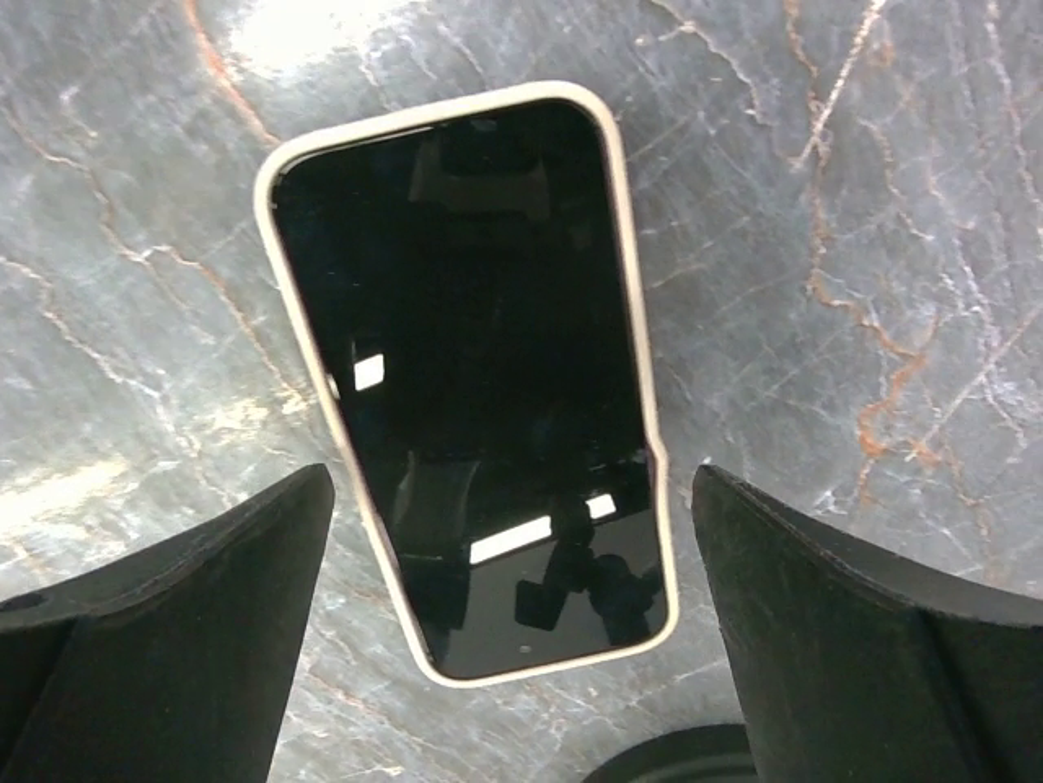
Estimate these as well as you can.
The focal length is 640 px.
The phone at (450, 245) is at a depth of 5 inches.
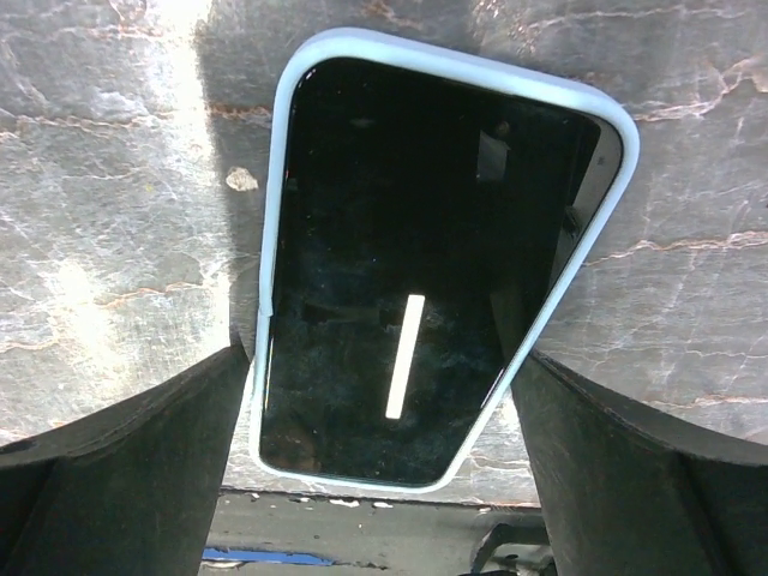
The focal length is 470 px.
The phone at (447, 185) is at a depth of 4 inches.
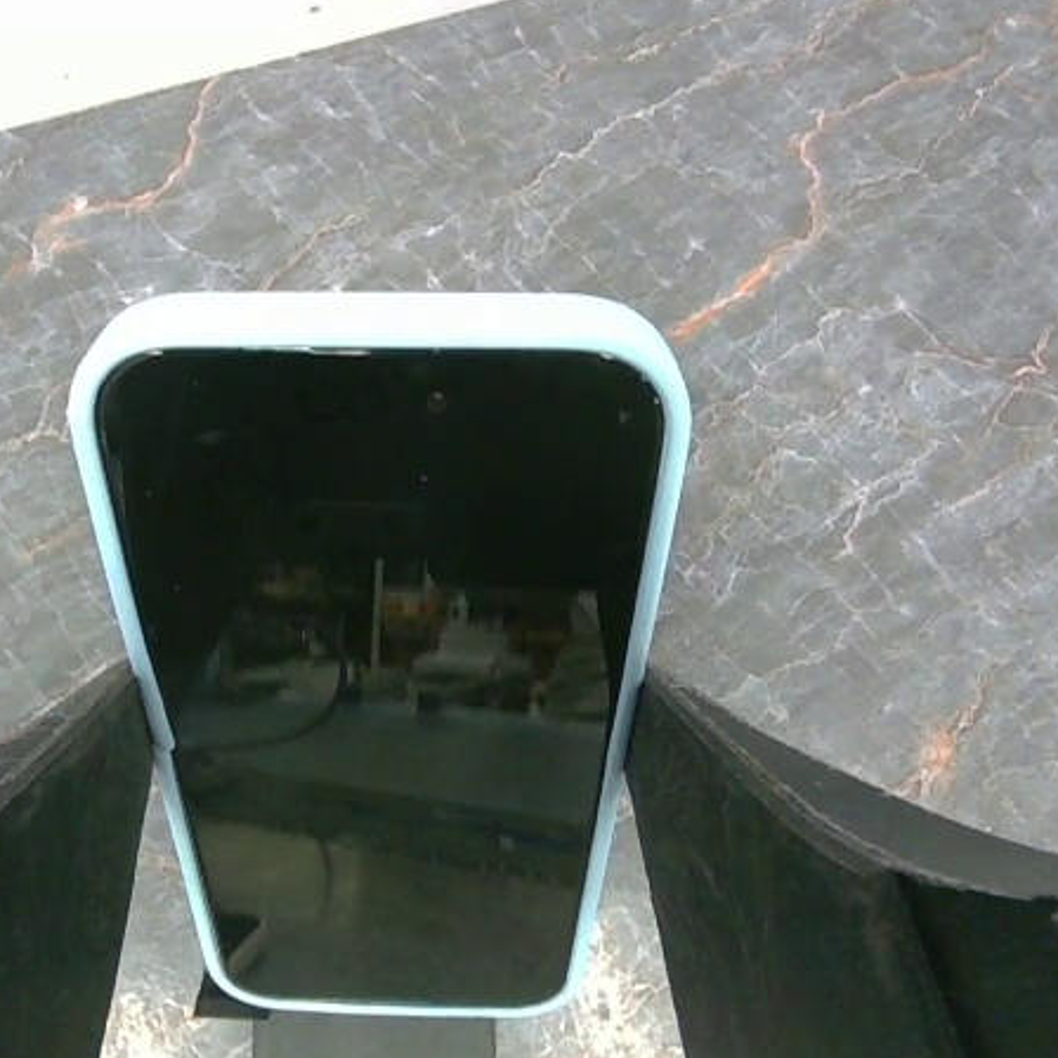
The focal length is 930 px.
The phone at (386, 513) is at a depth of 5 inches.
